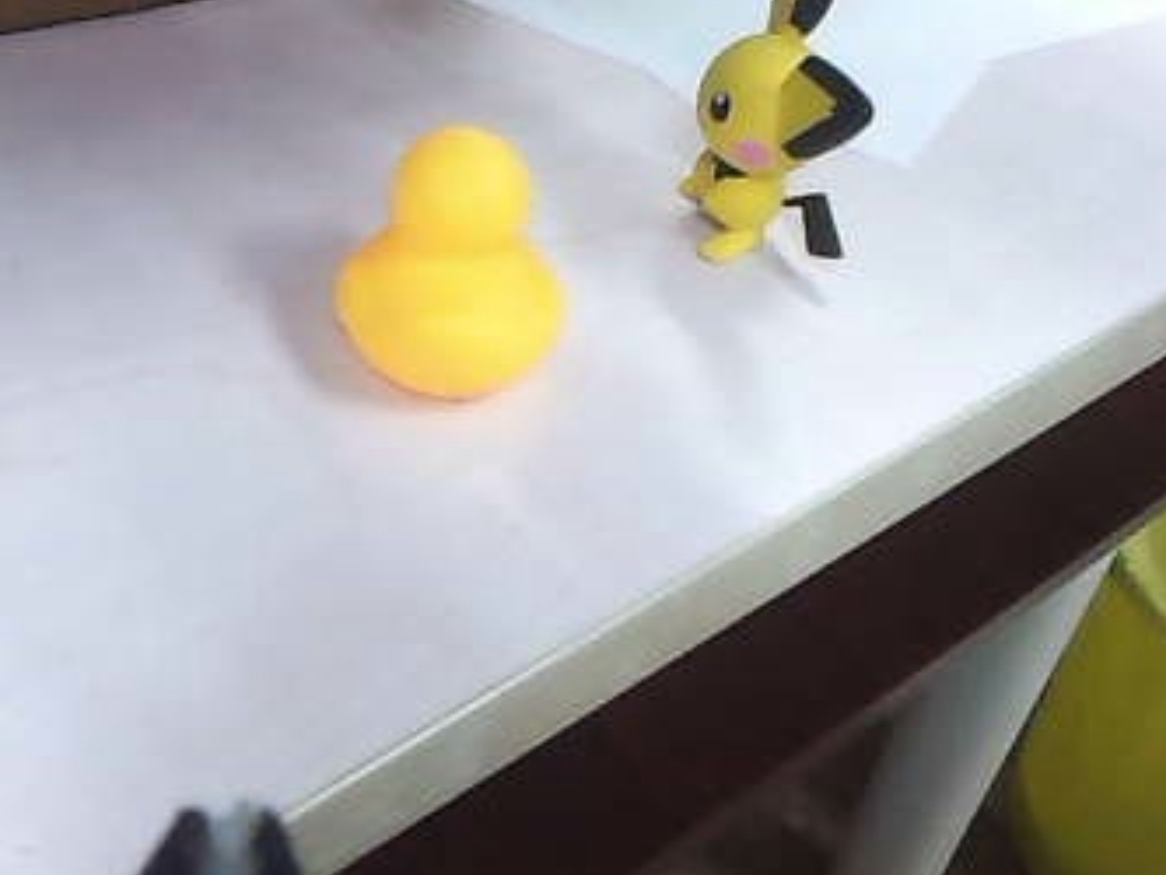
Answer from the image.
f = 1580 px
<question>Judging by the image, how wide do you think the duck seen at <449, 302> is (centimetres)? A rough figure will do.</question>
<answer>Close to 4 centimetres.</answer>
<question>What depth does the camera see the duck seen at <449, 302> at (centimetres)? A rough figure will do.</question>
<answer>Around 30 centimetres.</answer>
